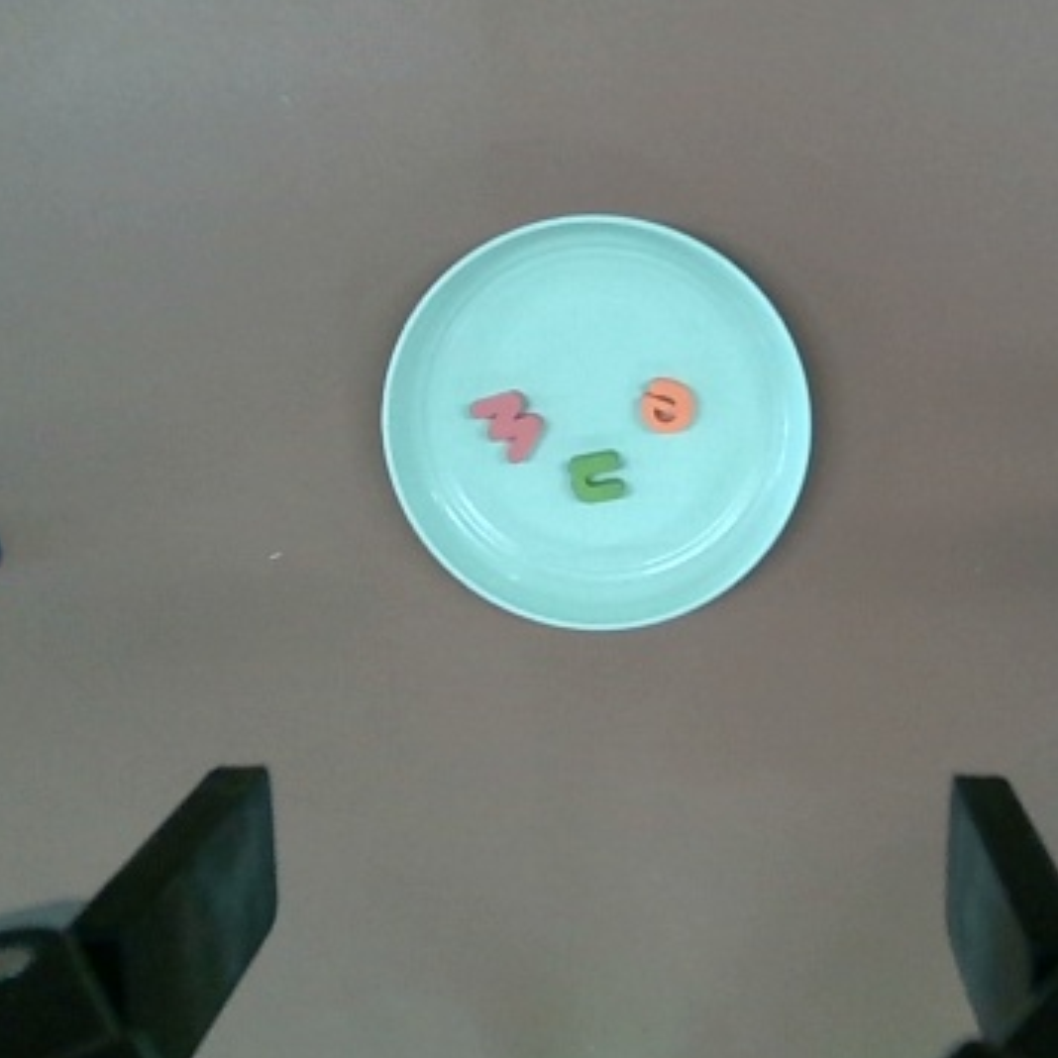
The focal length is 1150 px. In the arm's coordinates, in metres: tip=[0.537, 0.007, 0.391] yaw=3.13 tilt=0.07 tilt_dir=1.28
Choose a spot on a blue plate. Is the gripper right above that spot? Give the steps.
Blue plate: pixel (607, 497)
Spot straight below the gripper: (682, 356)
Offset right in the image ≈ -0.037 m
Offset up in the image ≈ -0.069 m
Image right, in the arm's axes = (cos(yaw), sin(yaw)) = (cos(3.13), sin(3.13)) = (-1.000, 0.012)
Image up, in the arm's axes = (-sin(yaw), cos(yaw)) = (-0.012, -1.000)
Move = offset right × image right + offset up × image up = -0.037 × (-1.000, 0.012) + (-0.069) × (-0.012, -1.000) = (0.038, 0.069) m
Goal = tip + move = (0.537, 0.007) + (0.038, 0.069) = (0.575, 0.076) m
Distance to move = √(0.038² + 0.069²) = 0.079 m
Lined up (within 0.02 m)? 0.079 ≥ 0.02, so no
